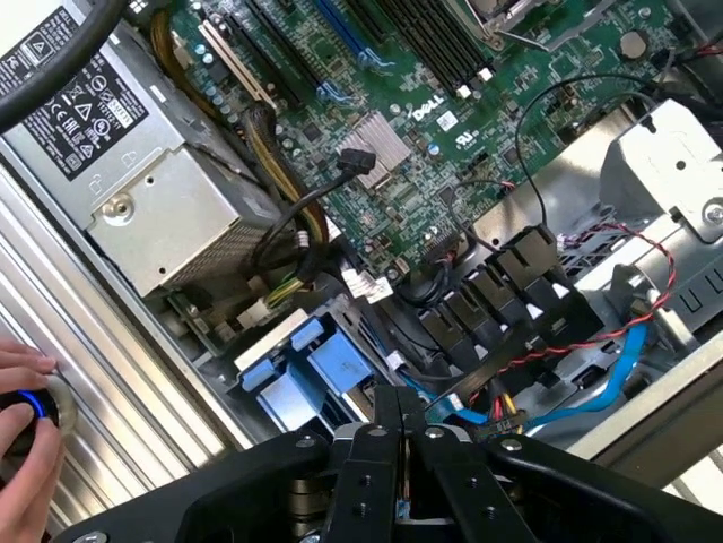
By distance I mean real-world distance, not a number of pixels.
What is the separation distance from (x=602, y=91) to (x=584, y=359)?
0.713 ft

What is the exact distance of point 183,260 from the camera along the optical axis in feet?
0.694

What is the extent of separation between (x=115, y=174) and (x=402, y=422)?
7.04 inches

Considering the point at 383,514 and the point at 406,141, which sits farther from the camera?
the point at 406,141

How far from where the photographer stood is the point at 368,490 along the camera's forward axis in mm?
81

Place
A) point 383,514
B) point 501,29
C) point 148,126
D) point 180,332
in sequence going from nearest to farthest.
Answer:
point 383,514 < point 148,126 < point 180,332 < point 501,29

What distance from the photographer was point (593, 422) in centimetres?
21.8

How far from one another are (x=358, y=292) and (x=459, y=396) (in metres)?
0.122

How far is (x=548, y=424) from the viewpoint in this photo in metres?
0.242

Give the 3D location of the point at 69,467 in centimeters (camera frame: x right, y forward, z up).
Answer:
(-26.4, 39.8, -17.3)

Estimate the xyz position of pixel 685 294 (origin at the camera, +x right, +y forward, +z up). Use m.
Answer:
(0.200, 0.272, -0.011)

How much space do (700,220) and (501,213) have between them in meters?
0.135

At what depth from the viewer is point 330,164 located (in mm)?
356

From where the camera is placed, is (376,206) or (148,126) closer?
(148,126)

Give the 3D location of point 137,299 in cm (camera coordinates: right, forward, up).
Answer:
(-10.9, 21.6, -1.1)

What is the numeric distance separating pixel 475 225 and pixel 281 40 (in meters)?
0.211

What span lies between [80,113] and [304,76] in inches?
7.10

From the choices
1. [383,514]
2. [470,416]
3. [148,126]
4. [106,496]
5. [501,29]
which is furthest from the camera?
[106,496]

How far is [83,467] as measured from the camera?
397mm

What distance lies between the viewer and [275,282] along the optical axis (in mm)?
367

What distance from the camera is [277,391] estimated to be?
22.5cm

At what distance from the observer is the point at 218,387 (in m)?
0.227

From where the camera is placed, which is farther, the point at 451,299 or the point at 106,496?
the point at 106,496
